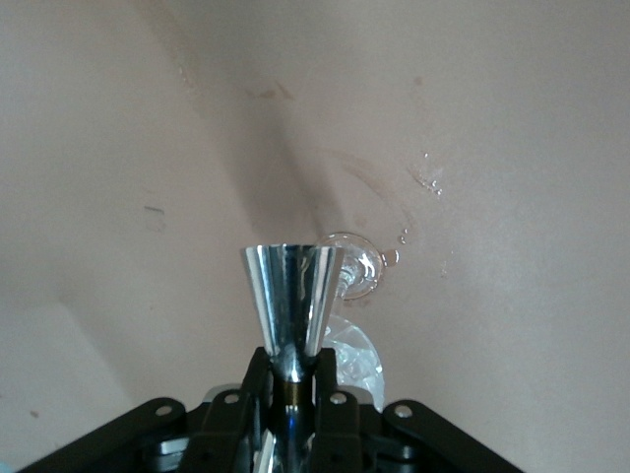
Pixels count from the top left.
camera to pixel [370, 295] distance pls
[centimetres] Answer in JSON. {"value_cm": 35.9}
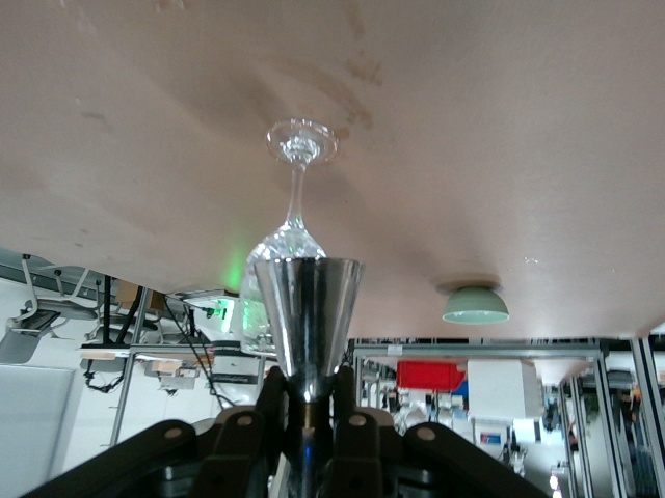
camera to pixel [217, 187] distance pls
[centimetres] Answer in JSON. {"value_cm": 47.5}
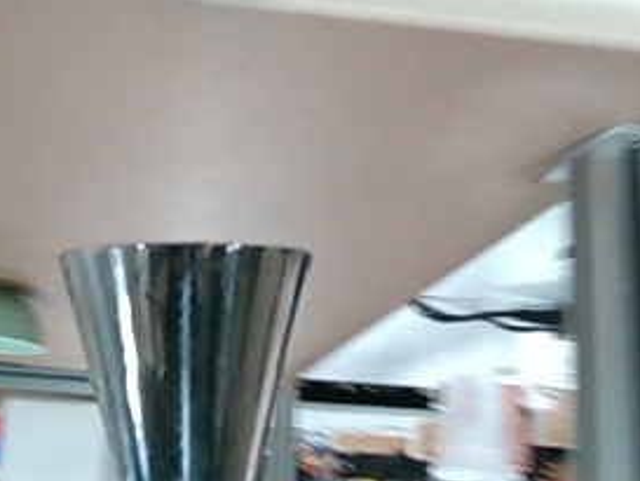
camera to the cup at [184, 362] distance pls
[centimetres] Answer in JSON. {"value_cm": 12.8}
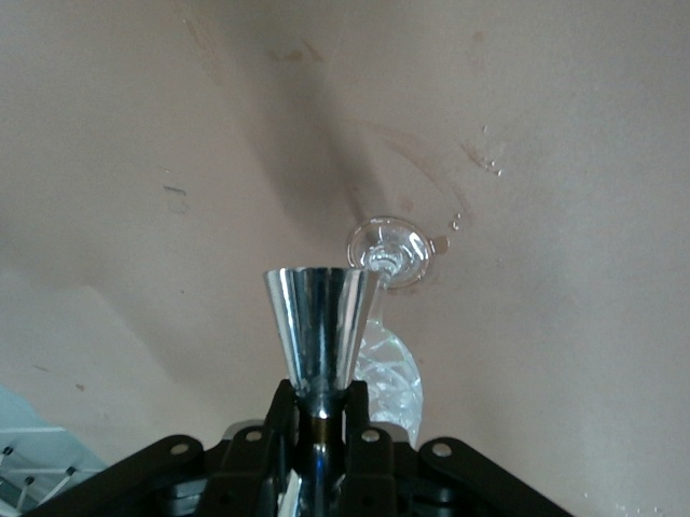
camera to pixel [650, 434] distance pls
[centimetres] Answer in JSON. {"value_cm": 40.2}
